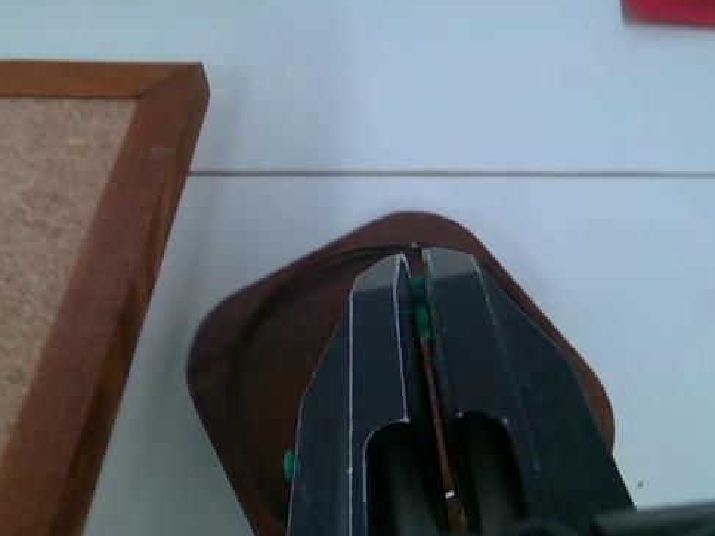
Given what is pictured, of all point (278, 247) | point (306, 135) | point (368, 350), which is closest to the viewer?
point (368, 350)

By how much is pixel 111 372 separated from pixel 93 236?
4.2 centimetres

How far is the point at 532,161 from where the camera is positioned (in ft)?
0.630

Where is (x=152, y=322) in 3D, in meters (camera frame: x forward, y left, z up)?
(0.161, 0.057, -0.015)

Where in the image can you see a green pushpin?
(423,309)

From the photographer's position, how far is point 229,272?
0.558 ft

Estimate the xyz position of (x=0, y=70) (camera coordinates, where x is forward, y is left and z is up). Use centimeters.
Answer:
(20.2, 12.7, 7.1)

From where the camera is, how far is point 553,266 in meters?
0.170

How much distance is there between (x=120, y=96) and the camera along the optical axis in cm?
19.2

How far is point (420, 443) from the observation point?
0.065m

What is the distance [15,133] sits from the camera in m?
0.188

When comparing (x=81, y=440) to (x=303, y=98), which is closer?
(x=81, y=440)

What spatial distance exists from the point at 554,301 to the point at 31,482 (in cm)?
13.9

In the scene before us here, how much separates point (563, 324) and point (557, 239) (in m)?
0.027

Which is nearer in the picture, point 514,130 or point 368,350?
point 368,350

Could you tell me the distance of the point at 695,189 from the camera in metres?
0.188

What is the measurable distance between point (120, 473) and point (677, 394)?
141 millimetres

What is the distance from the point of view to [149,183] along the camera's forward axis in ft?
0.566
